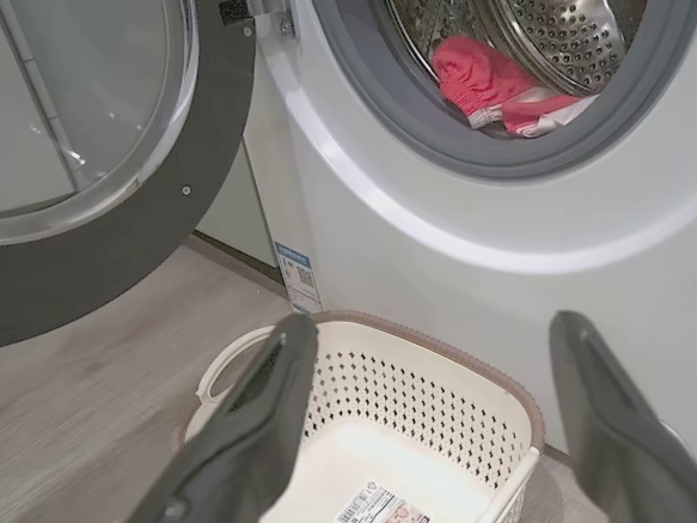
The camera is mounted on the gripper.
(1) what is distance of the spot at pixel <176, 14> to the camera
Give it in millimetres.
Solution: 524mm
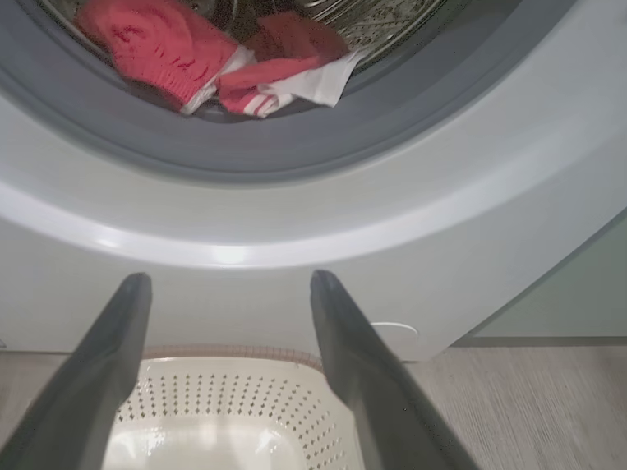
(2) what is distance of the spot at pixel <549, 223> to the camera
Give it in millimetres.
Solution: 350mm
